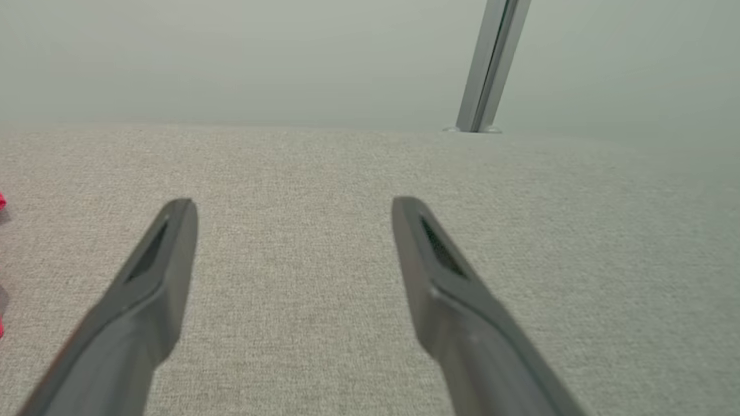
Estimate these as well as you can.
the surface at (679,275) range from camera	336 mm
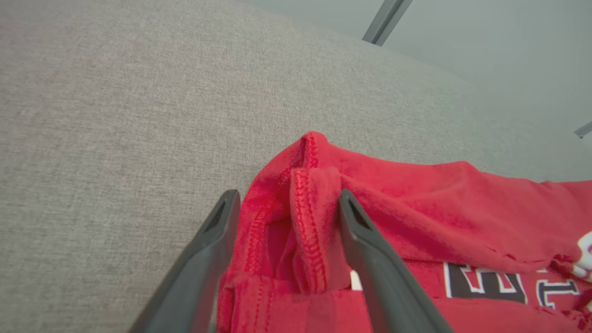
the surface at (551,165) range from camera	308 mm
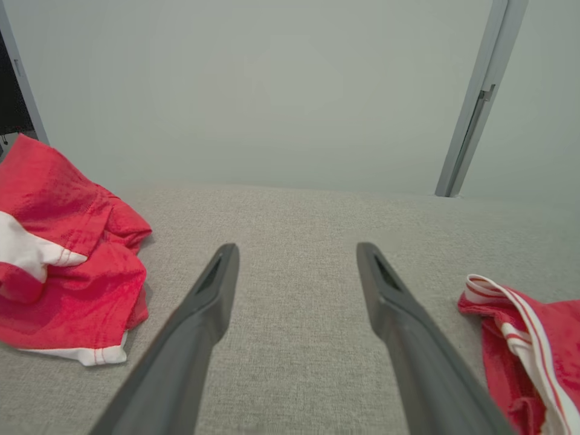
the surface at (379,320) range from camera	79 mm
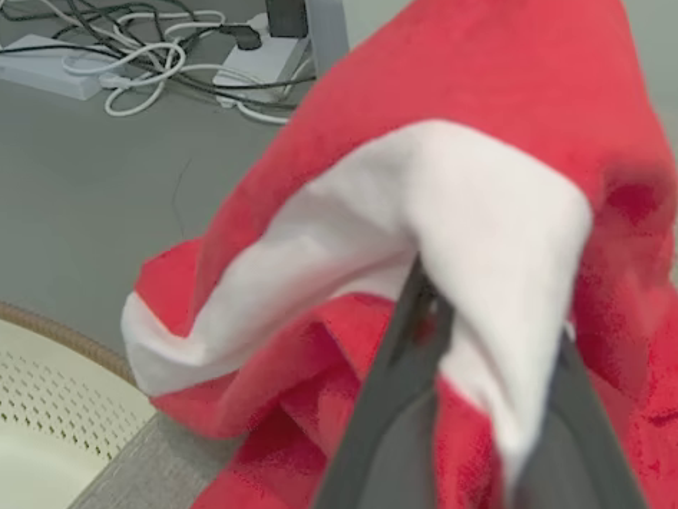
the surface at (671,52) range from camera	558 mm
